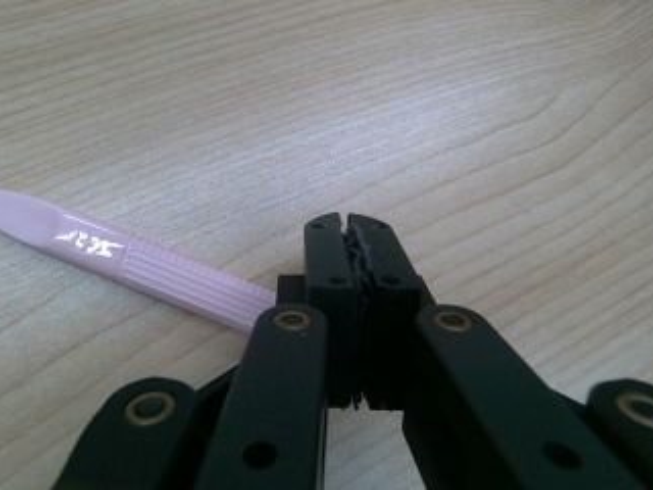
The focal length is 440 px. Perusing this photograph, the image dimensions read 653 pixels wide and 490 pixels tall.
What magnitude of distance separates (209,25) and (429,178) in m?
0.08

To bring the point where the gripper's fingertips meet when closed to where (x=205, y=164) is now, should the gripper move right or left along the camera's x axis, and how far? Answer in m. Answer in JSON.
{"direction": "left", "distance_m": 0.037}

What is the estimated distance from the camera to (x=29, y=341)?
0.344 feet

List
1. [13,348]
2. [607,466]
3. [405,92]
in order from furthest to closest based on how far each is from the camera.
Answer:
[405,92]
[13,348]
[607,466]

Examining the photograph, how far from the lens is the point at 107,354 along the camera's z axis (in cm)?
10.8

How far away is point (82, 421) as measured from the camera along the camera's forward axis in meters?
0.10

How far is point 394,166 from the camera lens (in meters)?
0.13

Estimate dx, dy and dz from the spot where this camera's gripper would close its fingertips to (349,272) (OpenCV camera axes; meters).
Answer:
(0.001, 0.003, -0.029)

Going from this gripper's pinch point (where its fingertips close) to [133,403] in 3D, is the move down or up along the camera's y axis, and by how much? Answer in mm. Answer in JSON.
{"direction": "down", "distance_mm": 19}

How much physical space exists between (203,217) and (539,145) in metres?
0.11

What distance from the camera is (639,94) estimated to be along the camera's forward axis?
15.7cm

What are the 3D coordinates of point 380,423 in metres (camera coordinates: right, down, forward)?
(0.014, 0.048, 0.121)

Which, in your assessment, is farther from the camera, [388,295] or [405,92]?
[405,92]

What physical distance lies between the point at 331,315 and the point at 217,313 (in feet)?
0.15

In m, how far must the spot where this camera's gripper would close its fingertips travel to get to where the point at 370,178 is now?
0.03

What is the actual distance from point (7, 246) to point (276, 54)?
9.0cm

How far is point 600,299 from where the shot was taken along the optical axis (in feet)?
0.47

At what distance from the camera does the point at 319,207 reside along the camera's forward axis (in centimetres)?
12.6

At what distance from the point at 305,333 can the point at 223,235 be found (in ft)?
0.19

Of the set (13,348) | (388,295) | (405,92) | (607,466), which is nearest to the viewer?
(607,466)

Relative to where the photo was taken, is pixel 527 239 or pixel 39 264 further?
pixel 527 239

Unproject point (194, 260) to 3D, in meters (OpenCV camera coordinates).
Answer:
(-0.035, 0.004, 0.115)

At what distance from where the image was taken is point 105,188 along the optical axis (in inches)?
4.48

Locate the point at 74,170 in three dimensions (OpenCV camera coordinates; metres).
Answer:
(-0.067, -0.020, 0.113)

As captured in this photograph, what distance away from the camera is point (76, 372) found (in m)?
0.11

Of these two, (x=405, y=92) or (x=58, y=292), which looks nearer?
(x=58, y=292)
